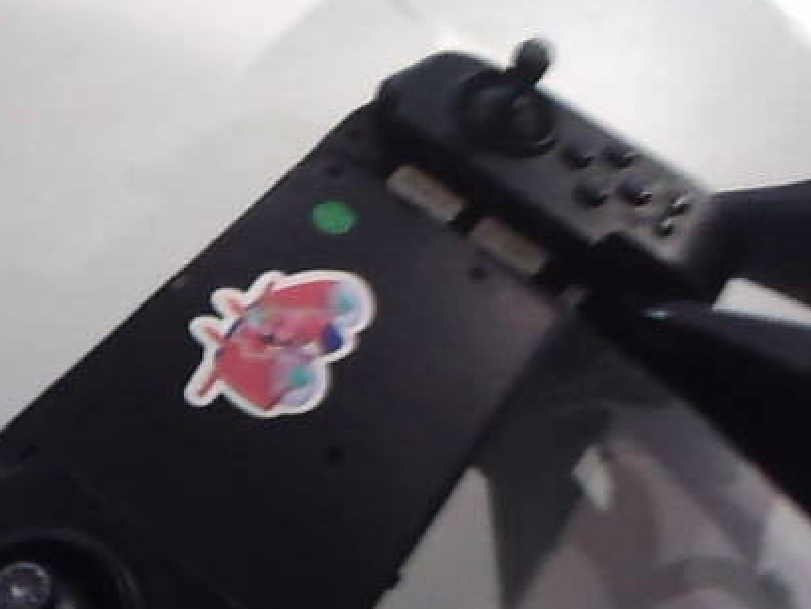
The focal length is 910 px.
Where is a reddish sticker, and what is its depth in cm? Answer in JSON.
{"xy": [273, 341], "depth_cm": 20.3}
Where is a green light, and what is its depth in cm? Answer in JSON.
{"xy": [331, 216], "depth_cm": 22.5}
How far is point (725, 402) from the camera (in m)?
0.228
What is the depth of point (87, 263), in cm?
22.7
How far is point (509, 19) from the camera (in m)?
0.329
